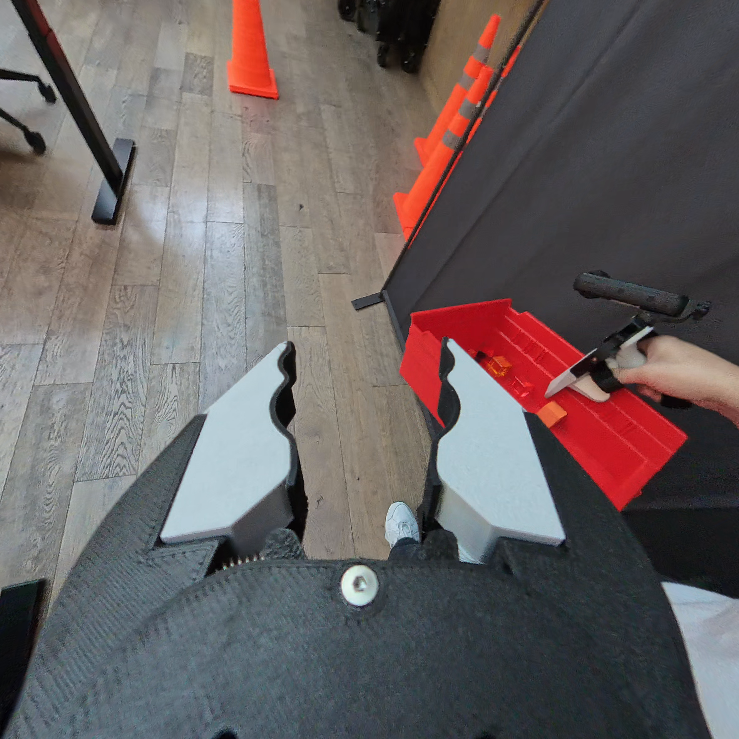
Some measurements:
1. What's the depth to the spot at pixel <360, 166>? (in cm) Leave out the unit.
194.1
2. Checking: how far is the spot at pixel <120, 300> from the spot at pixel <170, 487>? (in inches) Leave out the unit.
59.4
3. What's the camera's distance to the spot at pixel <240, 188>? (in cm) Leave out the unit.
162.1
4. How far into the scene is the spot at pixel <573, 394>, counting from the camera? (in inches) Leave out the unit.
17.4
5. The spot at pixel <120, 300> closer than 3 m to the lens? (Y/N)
Y
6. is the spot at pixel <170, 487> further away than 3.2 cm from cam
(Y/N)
Y
